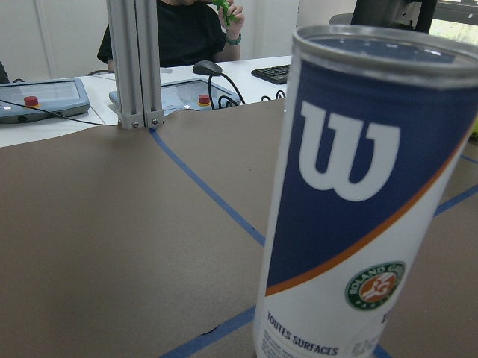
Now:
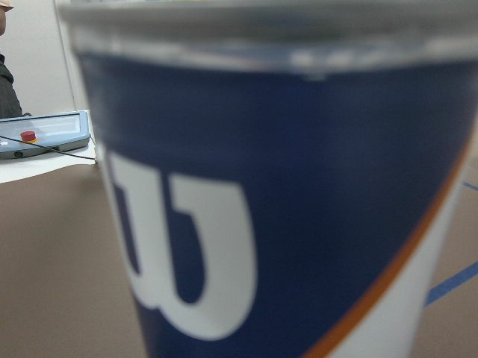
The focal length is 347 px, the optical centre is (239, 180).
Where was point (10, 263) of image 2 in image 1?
[73, 204]
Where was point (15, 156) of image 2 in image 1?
[18, 120]
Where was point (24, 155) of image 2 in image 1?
[28, 120]
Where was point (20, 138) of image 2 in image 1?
[23, 103]
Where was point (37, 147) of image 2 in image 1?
[42, 112]
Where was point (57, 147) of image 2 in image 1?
[60, 112]
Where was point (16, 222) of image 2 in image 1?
[64, 173]
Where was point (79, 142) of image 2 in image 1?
[80, 108]
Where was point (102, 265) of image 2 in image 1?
[153, 204]
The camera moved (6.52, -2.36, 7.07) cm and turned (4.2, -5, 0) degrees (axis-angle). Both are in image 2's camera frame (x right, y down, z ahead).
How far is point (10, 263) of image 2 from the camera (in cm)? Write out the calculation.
Same point in image 1: (73, 204)
Lens distortion: small
Corrected for the turn = (73, 204) rotated by (-4.2, 5, 0) degrees = (108, 228)
Disparity in x = 108 - 10 = 98 px
Pixels from centre = 108 - 239 = -131 px
Depth = (focal length * move right - pixels from centre * move ahead) / disparity = (347 * 6.52 - (-131) * 7.07) / 98 = (2262.44 - (-926.17)) / 98 = 3188.61 / 98 = 32.5 cm
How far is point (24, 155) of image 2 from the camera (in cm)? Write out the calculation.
Same point in image 1: (28, 120)
Lens distortion: small
Corrected for the turn = (28, 120) rotated by (-4.2, 5, 0) degrees = (69, 148)
Disparity in x = 69 - 24 = 45 px
Pixels from centre = 69 - 239 = -170 px
Depth = (focal length * move right - pixels from centre * move ahead) / disparity = (347 * 6.52 - (-170) * 7.07) / 45 = (2262.44 - (-1201.9)) / 45 = 3464.34 / 45 = 77.0 cm
